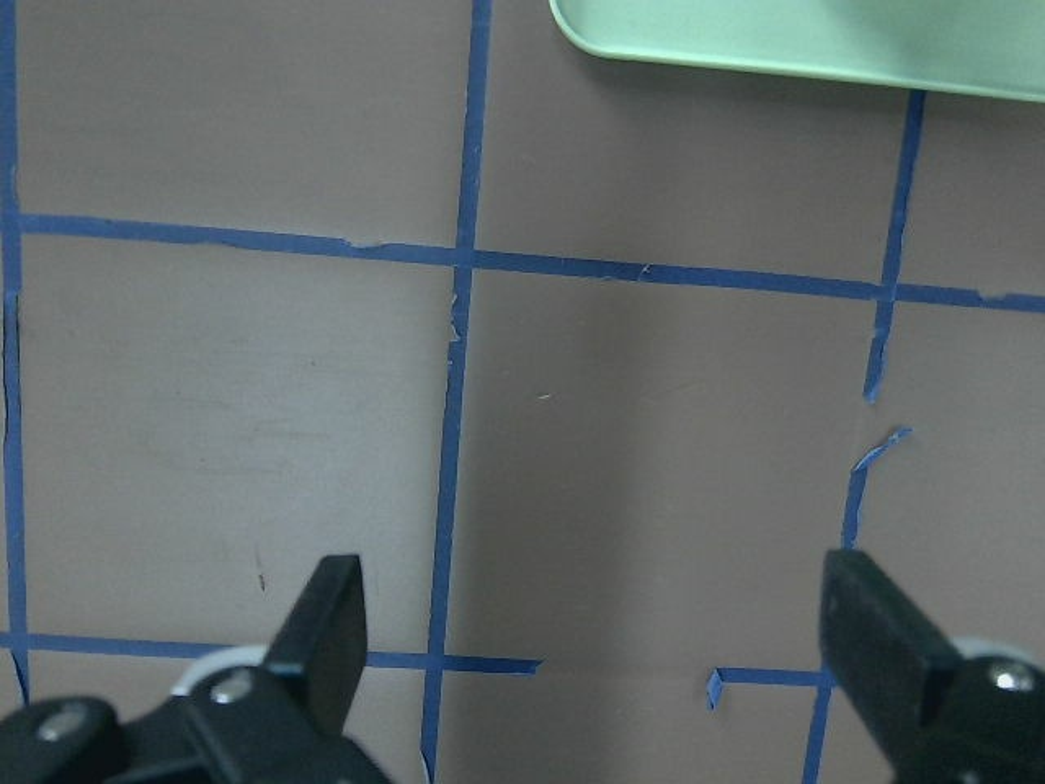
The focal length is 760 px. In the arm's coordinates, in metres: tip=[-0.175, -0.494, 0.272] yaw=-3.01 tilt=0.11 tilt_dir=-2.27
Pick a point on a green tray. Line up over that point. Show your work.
Green tray: pixel (982, 48)
Spot straight below the gripper: (529, 393)
Gap right in the image ≈ 0.247 m
Gap up in the image ≈ 0.184 m
Image right, in the arm's axes = (cos(yaw), sin(yaw)) = (cos(-3.01), sin(-3.01)) = (-0.991, -0.131)
Image up, in the arm's axes = (-sin(yaw), cos(yaw)) = (0.131, -0.991)
Move = gap right * image right + gap up * image up = 0.247 * (-0.991, -0.131) + 0.184 * (0.131, -0.991) = (-0.221, -0.215) m
New position = tip + move = (-0.175, -0.494) + (-0.221, -0.215) = (-0.396, -0.709) m
Length of the move = sqrt((-0.221)^2 + (-0.215)^2) = 0.308 m
Already lined up (within 0.02 m)? 0.308 >= 0.02, so no
